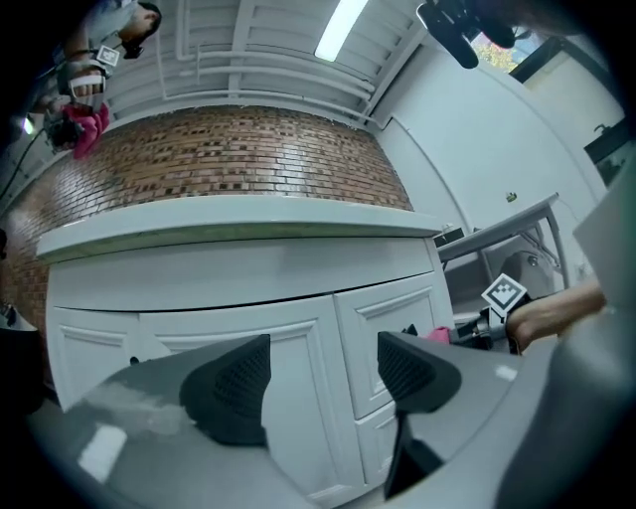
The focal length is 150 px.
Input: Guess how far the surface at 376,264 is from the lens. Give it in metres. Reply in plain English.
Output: About 0.270 m.
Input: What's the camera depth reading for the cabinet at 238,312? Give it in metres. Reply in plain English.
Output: Roughly 0.175 m from the viewpoint.
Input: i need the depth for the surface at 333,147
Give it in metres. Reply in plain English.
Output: About 1.181 m from the camera.
